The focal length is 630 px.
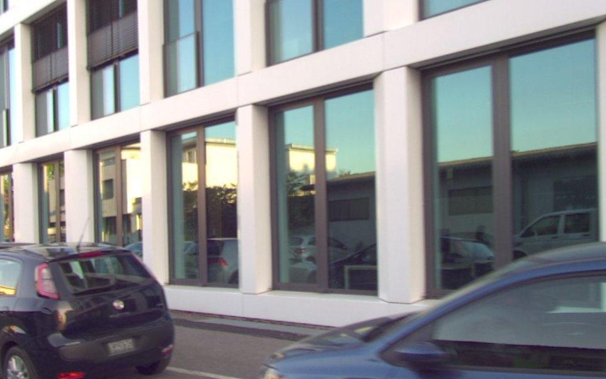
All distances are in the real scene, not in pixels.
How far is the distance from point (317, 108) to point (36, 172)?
906 cm

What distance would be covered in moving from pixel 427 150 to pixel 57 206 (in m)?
9.63

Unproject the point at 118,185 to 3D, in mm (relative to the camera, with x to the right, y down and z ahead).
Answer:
(-3864, -100, 12828)

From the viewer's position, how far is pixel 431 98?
27.4ft

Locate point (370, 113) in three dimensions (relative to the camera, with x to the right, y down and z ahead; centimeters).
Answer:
(87, -96, 854)

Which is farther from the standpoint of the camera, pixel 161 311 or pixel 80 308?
pixel 161 311

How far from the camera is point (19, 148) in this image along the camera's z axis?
15.0 meters

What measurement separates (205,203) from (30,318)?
584 centimetres

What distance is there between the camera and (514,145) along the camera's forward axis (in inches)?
299

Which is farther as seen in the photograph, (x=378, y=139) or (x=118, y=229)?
(x=118, y=229)

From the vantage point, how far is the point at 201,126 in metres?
11.2

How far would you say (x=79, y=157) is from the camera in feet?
44.2

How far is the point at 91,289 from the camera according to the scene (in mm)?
5505

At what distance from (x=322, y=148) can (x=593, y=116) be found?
11.9ft

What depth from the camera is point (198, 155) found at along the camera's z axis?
1122 cm

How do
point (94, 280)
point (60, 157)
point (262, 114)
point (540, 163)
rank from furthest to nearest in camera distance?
point (540, 163) → point (60, 157) → point (262, 114) → point (94, 280)

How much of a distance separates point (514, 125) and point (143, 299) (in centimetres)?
461

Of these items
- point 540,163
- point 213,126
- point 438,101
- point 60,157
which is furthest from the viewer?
point 540,163

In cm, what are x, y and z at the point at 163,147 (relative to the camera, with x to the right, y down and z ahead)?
(-265, -78, 1178)

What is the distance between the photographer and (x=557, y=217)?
20.2 metres

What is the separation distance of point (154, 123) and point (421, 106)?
17.4ft

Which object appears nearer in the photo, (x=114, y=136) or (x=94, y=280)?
(x=94, y=280)

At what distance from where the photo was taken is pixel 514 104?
760cm
